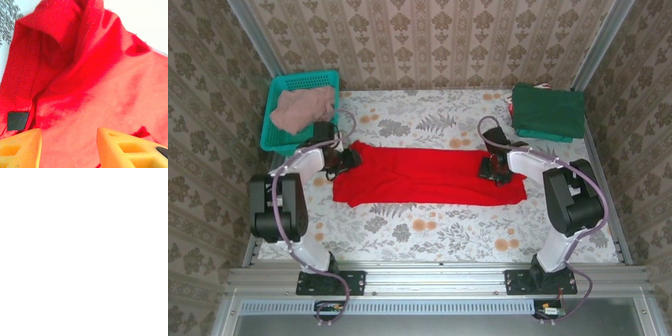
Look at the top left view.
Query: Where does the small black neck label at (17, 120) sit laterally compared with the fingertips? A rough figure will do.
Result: left 4 centimetres
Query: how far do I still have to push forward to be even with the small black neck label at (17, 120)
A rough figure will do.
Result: 2 centimetres
